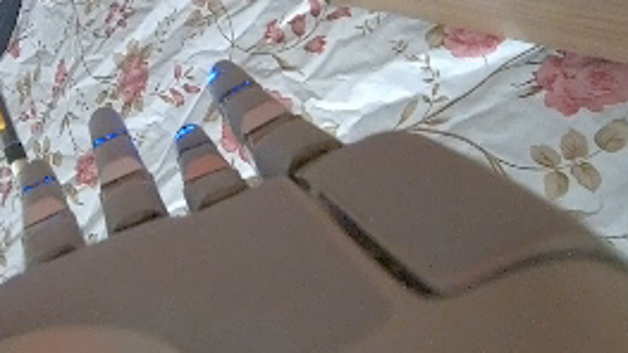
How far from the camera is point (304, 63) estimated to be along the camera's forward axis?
0.580 m

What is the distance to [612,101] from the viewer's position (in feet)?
1.629

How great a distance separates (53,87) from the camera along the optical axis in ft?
2.325

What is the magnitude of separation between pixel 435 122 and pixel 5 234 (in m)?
0.588

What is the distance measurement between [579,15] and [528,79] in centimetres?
9.2

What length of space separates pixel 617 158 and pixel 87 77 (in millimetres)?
558

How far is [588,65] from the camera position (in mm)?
507

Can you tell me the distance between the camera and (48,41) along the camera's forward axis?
72.4 cm

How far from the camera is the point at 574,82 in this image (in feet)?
1.665

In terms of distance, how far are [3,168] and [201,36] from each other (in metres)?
0.387

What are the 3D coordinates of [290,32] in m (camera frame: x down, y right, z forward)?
(-0.143, -0.026, 0.590)

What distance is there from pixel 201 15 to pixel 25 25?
1.136 ft

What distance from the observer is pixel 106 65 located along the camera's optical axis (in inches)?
26.56

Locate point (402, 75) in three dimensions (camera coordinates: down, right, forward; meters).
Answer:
(-0.089, 0.075, 0.549)

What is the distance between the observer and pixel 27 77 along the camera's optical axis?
28.97 inches

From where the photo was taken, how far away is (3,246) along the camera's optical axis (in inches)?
28.09

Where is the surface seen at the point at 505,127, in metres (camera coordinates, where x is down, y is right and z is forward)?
(-0.041, 0.144, 0.516)
